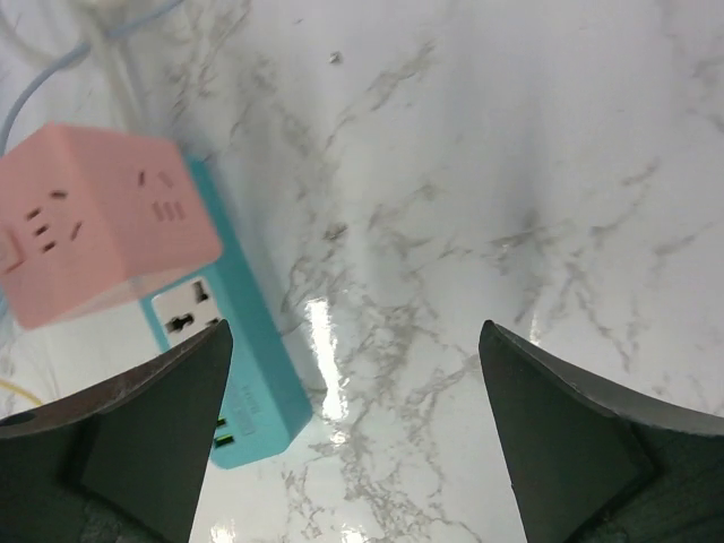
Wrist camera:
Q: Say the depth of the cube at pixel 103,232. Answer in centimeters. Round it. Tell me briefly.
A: The cube at pixel 103,232 lies at roughly 15 centimeters from the camera.
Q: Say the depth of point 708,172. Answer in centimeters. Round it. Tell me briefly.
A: Point 708,172 lies at roughly 18 centimeters from the camera.
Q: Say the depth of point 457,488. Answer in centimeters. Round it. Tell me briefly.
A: Point 457,488 lies at roughly 23 centimeters from the camera.
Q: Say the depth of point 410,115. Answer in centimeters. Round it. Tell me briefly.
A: Point 410,115 lies at roughly 21 centimeters from the camera.
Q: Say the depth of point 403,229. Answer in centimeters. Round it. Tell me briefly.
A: Point 403,229 lies at roughly 22 centimeters from the camera.
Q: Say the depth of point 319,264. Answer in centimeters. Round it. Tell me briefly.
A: Point 319,264 lies at roughly 23 centimeters from the camera.
